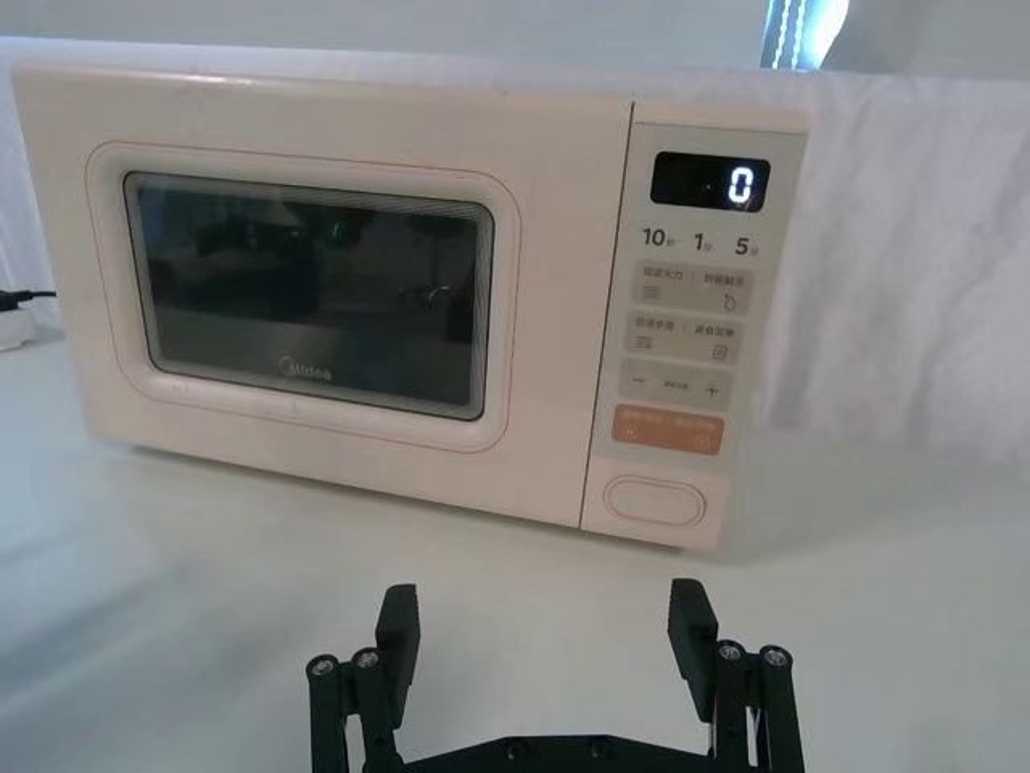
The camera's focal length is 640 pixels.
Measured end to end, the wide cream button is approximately 5.7 cm.
